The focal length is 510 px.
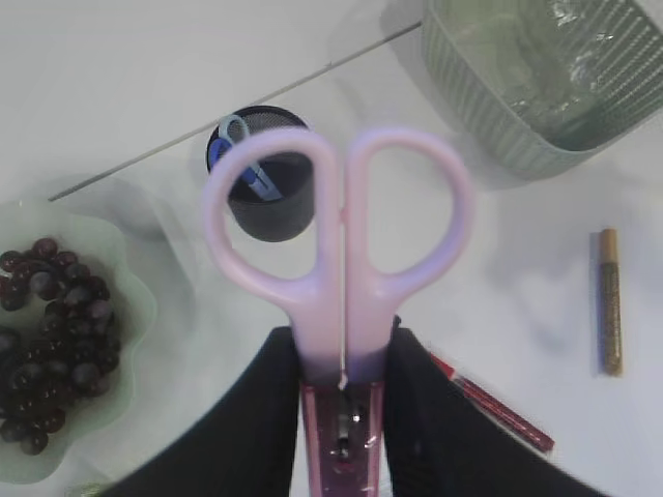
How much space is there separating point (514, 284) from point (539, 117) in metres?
0.163

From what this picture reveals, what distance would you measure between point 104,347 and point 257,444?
14.68 inches

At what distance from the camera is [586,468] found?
1.351ft

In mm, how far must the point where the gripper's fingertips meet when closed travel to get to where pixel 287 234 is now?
338

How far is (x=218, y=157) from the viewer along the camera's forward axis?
1.245ft

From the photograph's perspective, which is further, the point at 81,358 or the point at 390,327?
the point at 81,358

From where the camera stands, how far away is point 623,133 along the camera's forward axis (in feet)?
1.359

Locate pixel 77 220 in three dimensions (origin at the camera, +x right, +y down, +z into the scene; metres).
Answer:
(-0.214, -0.009, 0.430)

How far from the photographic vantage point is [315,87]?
52.0cm

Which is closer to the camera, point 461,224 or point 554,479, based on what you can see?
point 554,479

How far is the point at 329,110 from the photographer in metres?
0.512

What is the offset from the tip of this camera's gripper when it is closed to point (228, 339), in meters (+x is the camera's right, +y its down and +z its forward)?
(-0.093, 0.062, 0.323)

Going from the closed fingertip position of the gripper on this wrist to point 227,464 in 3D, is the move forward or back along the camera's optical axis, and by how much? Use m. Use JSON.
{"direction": "back", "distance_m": 0.053}

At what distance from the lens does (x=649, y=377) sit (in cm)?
43.3

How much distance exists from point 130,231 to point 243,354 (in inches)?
6.20

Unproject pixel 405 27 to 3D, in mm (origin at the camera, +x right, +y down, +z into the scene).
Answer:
(77, -216, 542)

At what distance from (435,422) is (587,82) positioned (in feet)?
1.598

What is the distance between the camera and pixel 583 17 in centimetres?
47.4

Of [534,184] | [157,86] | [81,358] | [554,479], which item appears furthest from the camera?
[157,86]

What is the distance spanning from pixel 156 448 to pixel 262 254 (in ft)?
0.595

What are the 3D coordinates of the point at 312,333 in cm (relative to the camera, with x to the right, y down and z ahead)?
(-0.4, 2.1, 10.4)

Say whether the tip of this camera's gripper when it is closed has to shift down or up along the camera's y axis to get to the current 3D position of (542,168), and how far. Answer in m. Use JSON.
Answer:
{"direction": "up", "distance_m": 0.085}

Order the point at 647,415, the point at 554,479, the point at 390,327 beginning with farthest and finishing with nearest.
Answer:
1. the point at 647,415
2. the point at 390,327
3. the point at 554,479

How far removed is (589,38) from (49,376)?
0.533m

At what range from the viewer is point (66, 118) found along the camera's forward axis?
510 mm

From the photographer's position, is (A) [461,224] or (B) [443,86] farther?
(B) [443,86]

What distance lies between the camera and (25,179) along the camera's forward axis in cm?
49.0
